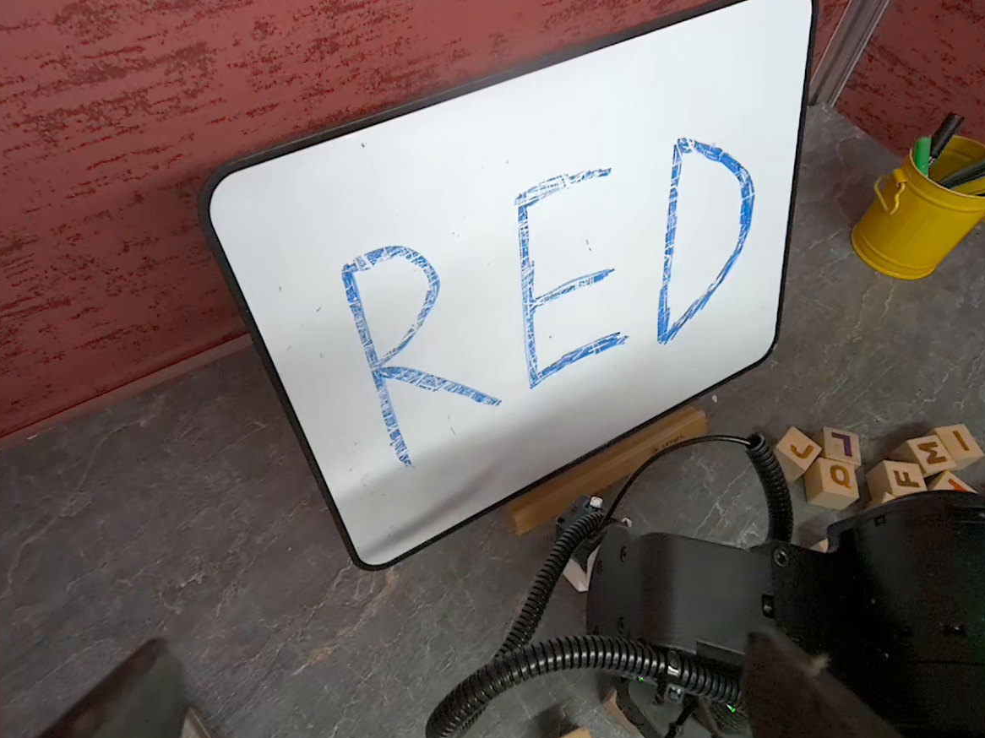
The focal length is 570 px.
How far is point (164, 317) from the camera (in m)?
0.57
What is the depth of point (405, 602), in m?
0.47
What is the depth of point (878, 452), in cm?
53.5
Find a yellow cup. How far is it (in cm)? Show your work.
Position in the image: (921, 219)
Edges: (895, 169), (959, 241)
Size in the image = √((959 - 895)² + (241 - 169)²) = 96 px
Real size ≈ 9.8 cm
Distance = focal length · real size / size in the image = 570 · 9.8 / 96 = 58.2 cm
